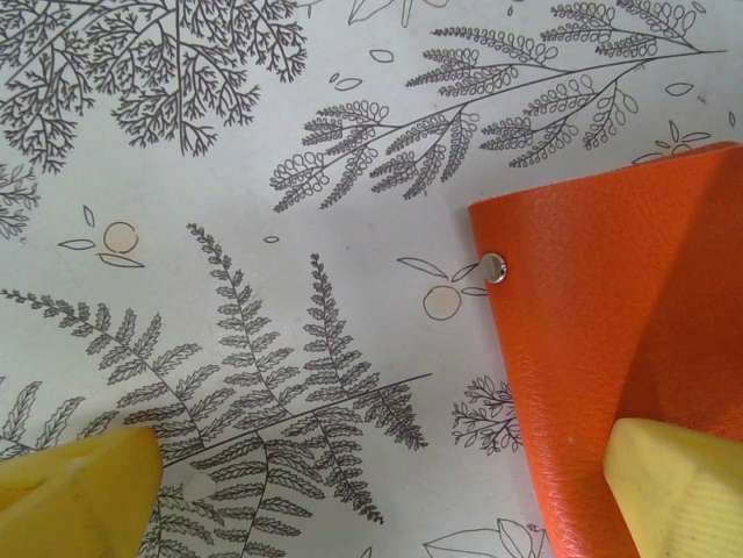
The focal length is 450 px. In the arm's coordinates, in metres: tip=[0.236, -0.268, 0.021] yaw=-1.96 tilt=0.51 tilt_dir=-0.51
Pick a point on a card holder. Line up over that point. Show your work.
Card holder: pixel (615, 327)
Going straight down, the gripper lands at: (381, 435)
Error right in the image ≈ 0.046 m
Error up in the image ≈ 0.024 m
Image right, in the arm's axes = (cos(yaw), sin(yaw)) = (cos(-1.96), sin(-1.96)) = (-0.379, -0.925)
Image up, in the arm's axes = (-sin(yaw), cos(yaw)) = (0.925, -0.379)
Move = error right × image right + error up × image up = 0.046 × (-0.379, -0.925) + 0.024 × (0.925, -0.379) = (0.005, -0.052) m
Goal = tip + move = (0.236, -0.268) + (0.005, -0.052) = (0.241, -0.320) m
Distance to move = √(0.005² + (-0.052)²) = 0.052 m
Lined up already (within 0.02 m)? 0.052 ≥ 0.02, so no
